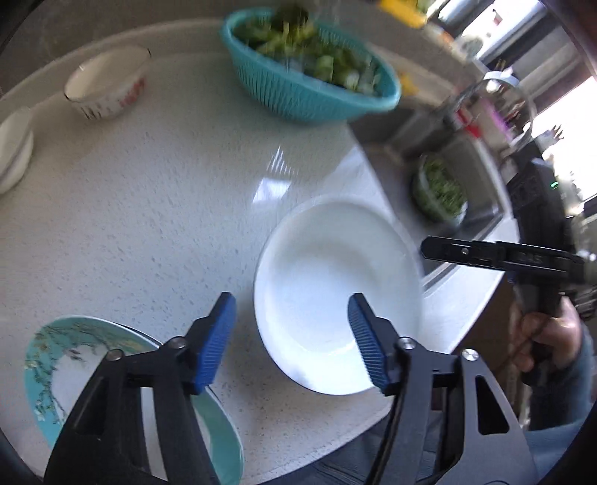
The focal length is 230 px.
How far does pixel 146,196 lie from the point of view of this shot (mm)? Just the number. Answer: 163
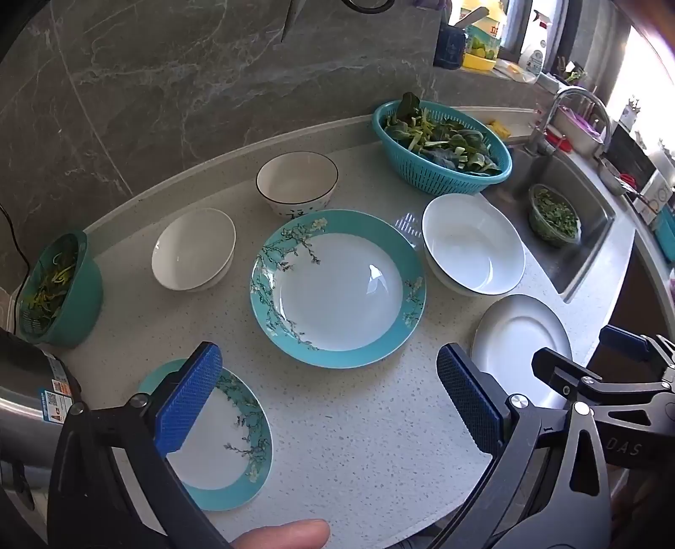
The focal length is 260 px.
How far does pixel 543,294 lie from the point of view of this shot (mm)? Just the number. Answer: 336
